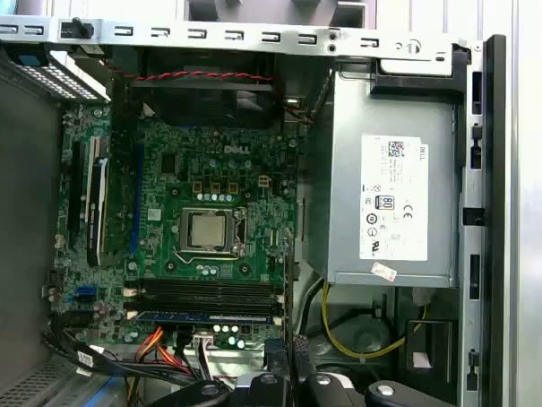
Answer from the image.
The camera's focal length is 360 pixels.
[request] From the camera, how far is the processor socket at pixel x=210, y=230? Answer in millimeters. Leave out the unit.
[reply] 354
[request] The blue stick at pixel x=203, y=316 vs point x=359, y=182: how much deeper into the scene is the first? Answer in millimeters. Leave out the unit.
[reply] 115
[request] Say the depth of point x=124, y=56. Answer in millimeters. Leave out the unit.
[reply] 226
[request] Distance from camera: which is greater, point x=190, y=255 or point x=416, y=282?
[reply] point x=190, y=255
[request] From this vantage point, how far off is point x=263, y=298? Answer in millimeters. Leave out the unit.
[reply] 351
[request] how far is it the processor socket at pixel x=210, y=230 to the blue stick at pixel x=203, y=316
Answer in millimeters. Leave out the unit.
[reply] 83
[request] Tell me which of point x=116, y=299 and point x=96, y=394 sits nearer to the lens.
[reply] point x=96, y=394
[request] How much distance lies between point x=116, y=299 and point x=124, y=56, point to point? Answer in millimeters. Leave out the unit.
[reply] 237
